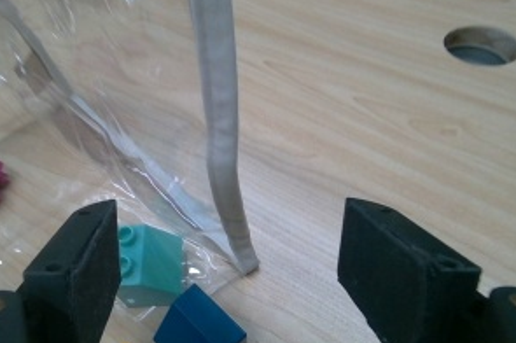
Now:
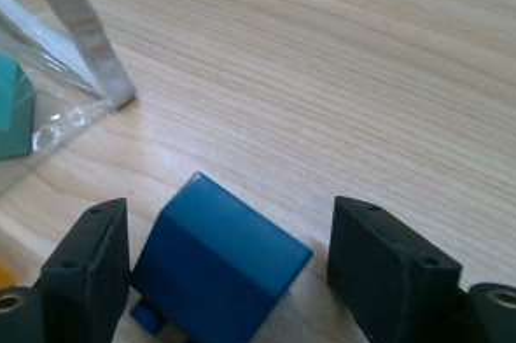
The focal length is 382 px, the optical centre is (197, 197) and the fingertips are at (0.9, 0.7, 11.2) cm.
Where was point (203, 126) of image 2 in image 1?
[304, 294]
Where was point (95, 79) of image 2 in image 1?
[232, 252]
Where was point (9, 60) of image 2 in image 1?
[178, 238]
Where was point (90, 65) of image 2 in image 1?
[230, 241]
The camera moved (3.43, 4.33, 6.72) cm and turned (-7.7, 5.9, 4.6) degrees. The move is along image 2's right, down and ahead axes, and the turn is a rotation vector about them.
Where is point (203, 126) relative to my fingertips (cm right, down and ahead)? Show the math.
Same point in image 1: (304, 294)
Lens distortion: small
With the camera's turn undone = (304, 294) rotated by (7.7, -5.9, -4.6) degrees = (266, 232)
Parallax in y = 232 - 126 = 106 px
Pixels from centre = 232 - 197 = 35 px
Depth = (focal length * move down - pixels from centre * move ahead) / parallax = (382 * 4.33 - 35 * 6.72) / 106 = (1654.06 - 235.2) / 106 = 1418.86 / 106 = 13.4 cm
Right of the camera = (x - centre x) * depth / focal length = (203 - 197) * 13.4 / 382 = 0.2 cm
Down from the camera = (y - centre y) * depth / focal length = (126 - 197) * 13.4 / 382 = -2.5 cm
Offset = (right, down, depth) - fingertips = (0.2, -2.5, 13.4) - (0.9, 0.7, 11.2) = (-0.7, -3.2, 2.2) cm
Would closing now pinch that exact spot? no
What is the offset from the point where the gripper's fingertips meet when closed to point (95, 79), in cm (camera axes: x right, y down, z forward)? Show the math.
Same point in image 1: (232, 252)
Lens distortion: small
With the camera's turn undone = (232, 252) rotated by (7.7, -5.9, -4.6) degrees = (195, 199)
Parallax in y = 199 - 79 = 120 px
Pixels from centre = 199 - 197 = 2 px
Depth = (focal length * move down - pixels from centre * move ahead) / parallax = (382 * 4.33 - 2 * 6.72) / 120 = (1654.06 - 13.44) / 120 = 1640.62 / 120 = 13.7 cm
Right of the camera = (x - centre x) * depth / focal length = (95 - 197) * 13.7 / 382 = -3.7 cm
Down from the camera = (y - centre y) * depth / focal length = (79 - 197) * 13.7 / 382 = -4.2 cm
Offset = (right, down, depth) - fingertips = (-3.7, -4.2, 13.7) - (0.9, 0.7, 11.2) = (-4.6, -4.9, 2.5) cm
Would closing now pinch that exact spot? no
